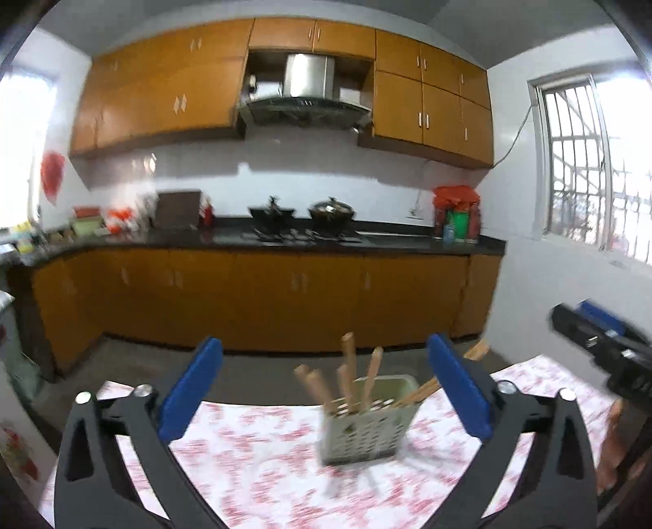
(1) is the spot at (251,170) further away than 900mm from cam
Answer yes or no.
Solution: yes
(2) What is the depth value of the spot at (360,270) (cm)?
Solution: 151.0cm or so.
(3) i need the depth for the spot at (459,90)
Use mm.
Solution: Roughly 1488mm.
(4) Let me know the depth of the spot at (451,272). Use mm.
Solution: 1616mm from the camera.
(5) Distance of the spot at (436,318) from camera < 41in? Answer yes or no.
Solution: no
